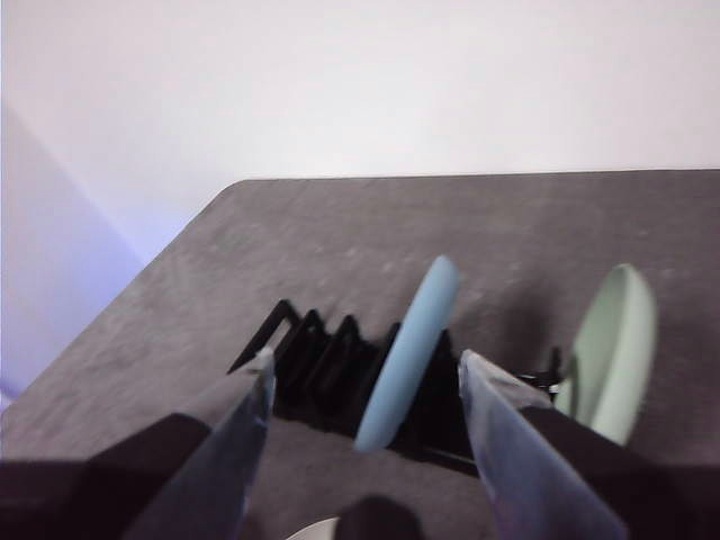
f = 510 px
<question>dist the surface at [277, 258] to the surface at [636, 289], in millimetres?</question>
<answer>610 millimetres</answer>
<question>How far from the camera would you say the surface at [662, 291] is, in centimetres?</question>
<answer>55.1 centimetres</answer>
